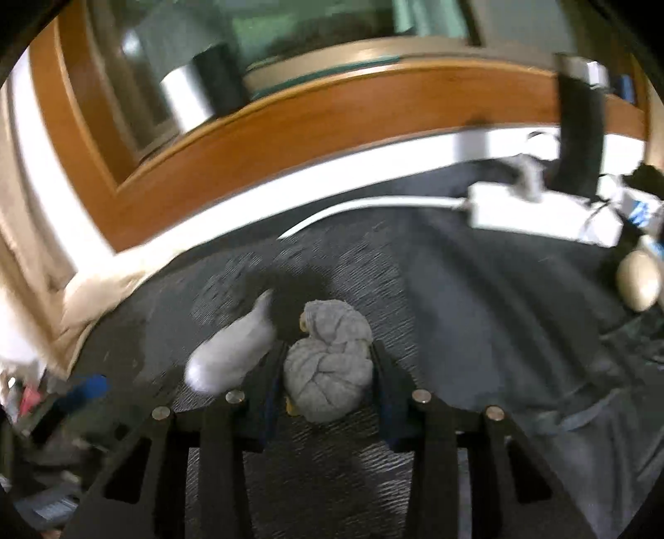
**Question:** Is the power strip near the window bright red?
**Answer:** No, the power strip near the window is white.

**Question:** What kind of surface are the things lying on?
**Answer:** They are lying on a dark, textured fabric cover below a wood-framed window.

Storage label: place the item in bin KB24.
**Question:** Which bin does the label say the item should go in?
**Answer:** Bin KB24

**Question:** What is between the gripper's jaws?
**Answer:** A grey bundle of fabric

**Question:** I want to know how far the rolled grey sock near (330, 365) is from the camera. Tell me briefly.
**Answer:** Somewhere near 9.8 centimetres.

